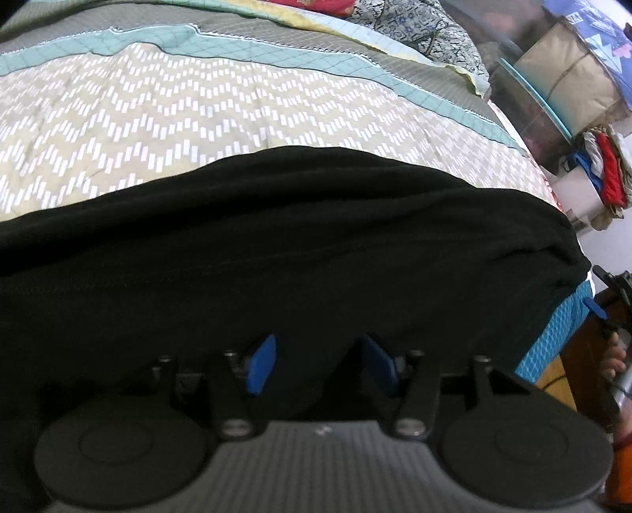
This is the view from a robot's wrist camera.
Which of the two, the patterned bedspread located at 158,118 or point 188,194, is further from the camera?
patterned bedspread located at 158,118
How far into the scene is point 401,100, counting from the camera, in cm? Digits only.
36.3
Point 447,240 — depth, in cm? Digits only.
22.2
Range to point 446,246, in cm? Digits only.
21.8
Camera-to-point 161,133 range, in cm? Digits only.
18.4
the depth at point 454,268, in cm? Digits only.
20.8
